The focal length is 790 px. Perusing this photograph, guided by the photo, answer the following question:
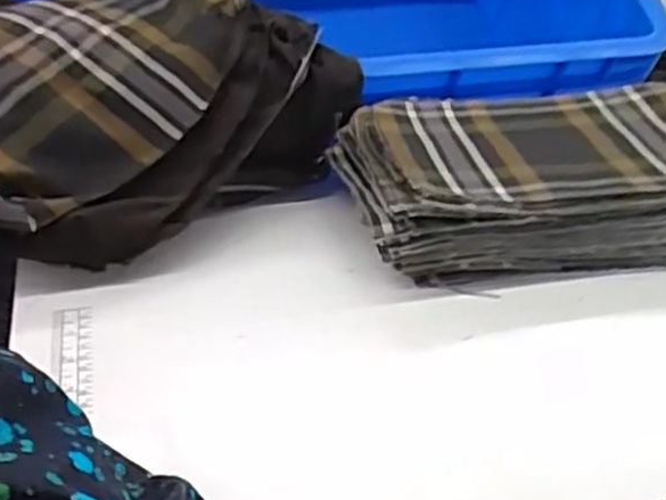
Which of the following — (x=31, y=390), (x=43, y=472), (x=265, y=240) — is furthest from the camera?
(x=265, y=240)

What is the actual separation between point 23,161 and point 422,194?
0.237 m

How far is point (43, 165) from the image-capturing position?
1.592 feet

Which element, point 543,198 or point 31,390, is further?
point 543,198

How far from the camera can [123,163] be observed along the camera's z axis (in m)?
0.505

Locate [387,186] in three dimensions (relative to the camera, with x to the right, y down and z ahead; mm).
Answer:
(33, -37, 500)

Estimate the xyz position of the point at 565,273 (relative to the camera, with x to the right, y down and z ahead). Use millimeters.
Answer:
(147, 17, 511)

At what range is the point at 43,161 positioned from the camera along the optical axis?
0.487 meters

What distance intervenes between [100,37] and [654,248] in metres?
0.380

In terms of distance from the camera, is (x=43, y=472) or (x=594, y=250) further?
(x=594, y=250)

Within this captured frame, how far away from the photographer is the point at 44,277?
490 millimetres

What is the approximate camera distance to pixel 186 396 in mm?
454

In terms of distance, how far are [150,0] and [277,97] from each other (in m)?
0.111

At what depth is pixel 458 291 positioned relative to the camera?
0.499 m

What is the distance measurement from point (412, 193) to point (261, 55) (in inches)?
6.54

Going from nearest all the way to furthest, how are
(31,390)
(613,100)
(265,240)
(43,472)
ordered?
(43,472) → (31,390) → (265,240) → (613,100)

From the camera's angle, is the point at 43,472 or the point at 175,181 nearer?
the point at 43,472

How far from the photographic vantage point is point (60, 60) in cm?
51.2

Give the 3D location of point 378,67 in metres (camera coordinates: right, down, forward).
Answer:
(0.033, -0.129, 0.607)

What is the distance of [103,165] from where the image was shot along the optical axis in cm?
49.8

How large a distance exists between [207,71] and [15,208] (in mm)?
156

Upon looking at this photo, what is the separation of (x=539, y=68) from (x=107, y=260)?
0.369 meters

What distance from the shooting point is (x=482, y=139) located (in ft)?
1.914
